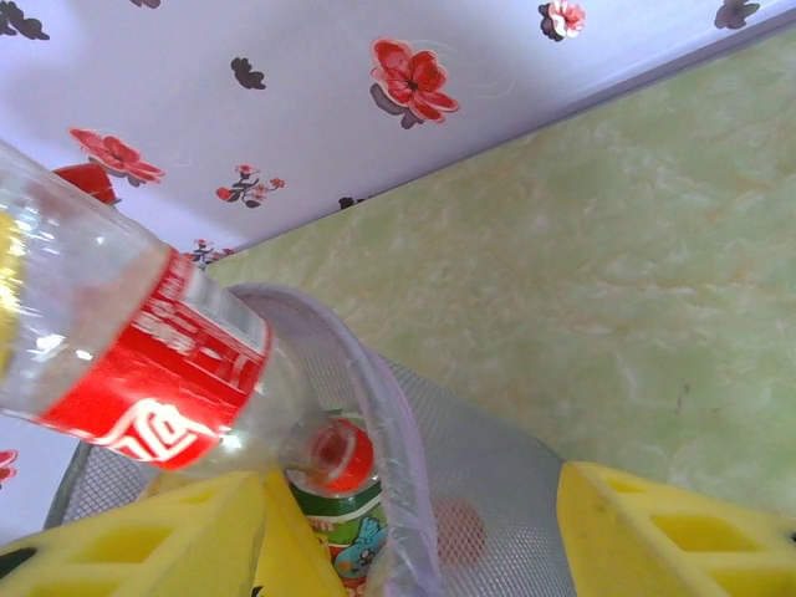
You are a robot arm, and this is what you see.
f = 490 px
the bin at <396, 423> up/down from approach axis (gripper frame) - 1.3 inches down.
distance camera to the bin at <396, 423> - 6.4 inches.
